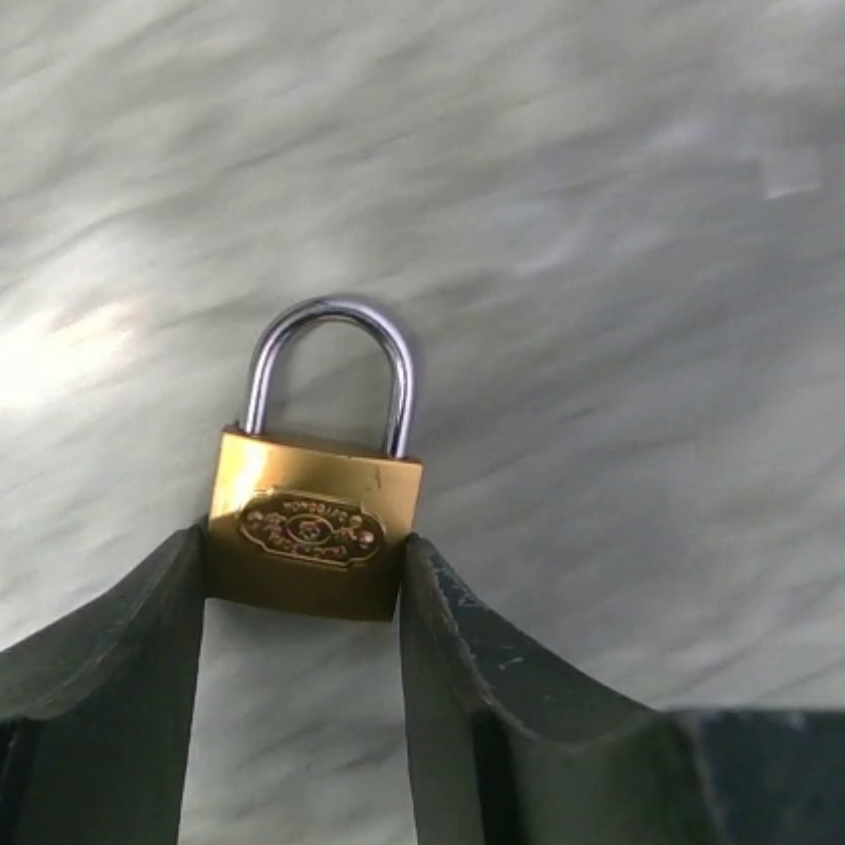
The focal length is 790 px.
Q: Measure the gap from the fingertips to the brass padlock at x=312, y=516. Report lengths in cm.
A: 1.3
